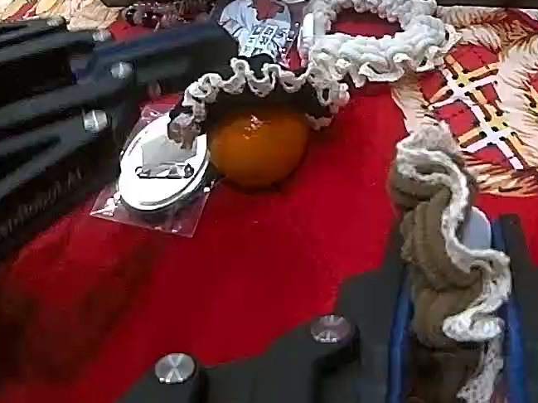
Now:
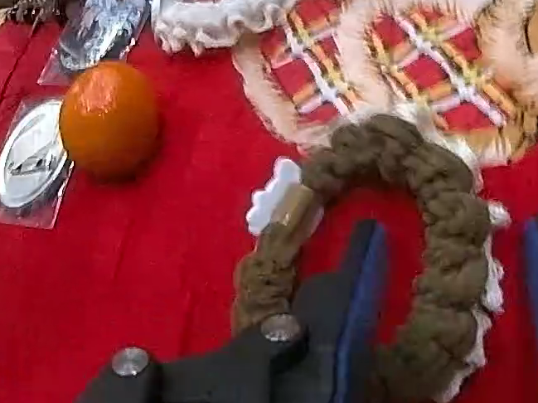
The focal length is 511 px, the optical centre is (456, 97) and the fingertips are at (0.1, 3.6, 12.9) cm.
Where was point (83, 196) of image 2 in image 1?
[225, 207]
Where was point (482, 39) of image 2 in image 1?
out of view
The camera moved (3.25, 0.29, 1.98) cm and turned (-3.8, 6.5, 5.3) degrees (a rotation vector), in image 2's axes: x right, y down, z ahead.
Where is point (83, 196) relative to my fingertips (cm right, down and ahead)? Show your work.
Same point in image 1: (225, 207)
Lens distortion: too large to triangulate
Depth by eye ≈ 14.2 cm
Right of the camera ≈ -13.1 cm
Down from the camera ≈ 3.5 cm
From the fingertips = (right, down, depth) - fingertips = (-13.1, 3.5, 14.2) - (0.1, 3.6, 12.9) = (-13.2, -0.1, 1.3) cm
If I closed now, would that point be between the fingertips? no
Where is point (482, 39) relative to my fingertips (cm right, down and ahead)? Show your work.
Same point in image 1: out of view, so can't triangulate
Depth by eye ≈ 16.2 cm
Right of the camera = (x - centre x) · depth / focal length = (482 - 456) · 16.2 / 511 = 0.8 cm
Down from the camera = (y - centre y) · depth / focal length = (39 - 97) · 16.2 / 511 = -1.8 cm
From the fingertips = (right, down, depth) - fingertips = (0.8, -1.8, 16.2) - (0.1, 3.6, 12.9) = (0.7, -5.4, 3.3) cm
If I closed now, would that point be between the fingertips? no
